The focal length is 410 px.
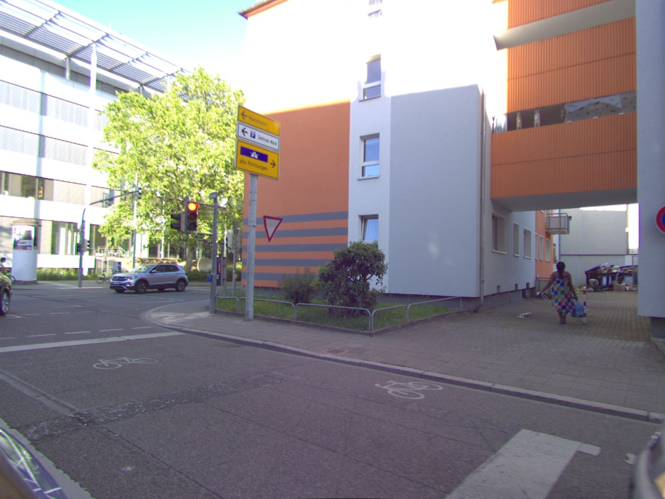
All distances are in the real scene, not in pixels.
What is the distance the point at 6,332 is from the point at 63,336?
140 centimetres

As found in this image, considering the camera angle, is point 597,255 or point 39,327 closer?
point 39,327

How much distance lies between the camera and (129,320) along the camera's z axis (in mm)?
11638

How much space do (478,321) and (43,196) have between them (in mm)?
41992

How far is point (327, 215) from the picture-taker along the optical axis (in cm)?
1541

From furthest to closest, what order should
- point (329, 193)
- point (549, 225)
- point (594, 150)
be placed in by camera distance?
point (549, 225) > point (329, 193) > point (594, 150)

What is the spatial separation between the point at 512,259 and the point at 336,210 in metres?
7.43

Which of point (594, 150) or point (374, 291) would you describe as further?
point (594, 150)

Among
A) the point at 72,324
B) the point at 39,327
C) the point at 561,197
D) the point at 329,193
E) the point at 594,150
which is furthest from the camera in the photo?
the point at 329,193

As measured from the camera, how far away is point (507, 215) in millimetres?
15948

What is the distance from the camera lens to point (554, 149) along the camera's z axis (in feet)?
41.2

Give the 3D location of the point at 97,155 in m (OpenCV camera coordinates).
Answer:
(-19.33, -7.58, 34.98)

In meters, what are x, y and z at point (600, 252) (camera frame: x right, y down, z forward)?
(19.73, 0.19, 29.75)

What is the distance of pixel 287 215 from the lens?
54.1 feet

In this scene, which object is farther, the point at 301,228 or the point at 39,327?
the point at 301,228

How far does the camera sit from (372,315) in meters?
10.1

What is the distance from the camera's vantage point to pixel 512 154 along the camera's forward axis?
13300mm

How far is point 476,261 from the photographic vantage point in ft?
40.1

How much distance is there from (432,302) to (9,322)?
34.7 ft

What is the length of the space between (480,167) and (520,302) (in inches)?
298

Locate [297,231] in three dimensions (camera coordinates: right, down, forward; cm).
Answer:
(-134, -67, 1619)

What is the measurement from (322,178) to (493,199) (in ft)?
20.3

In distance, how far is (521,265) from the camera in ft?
59.5
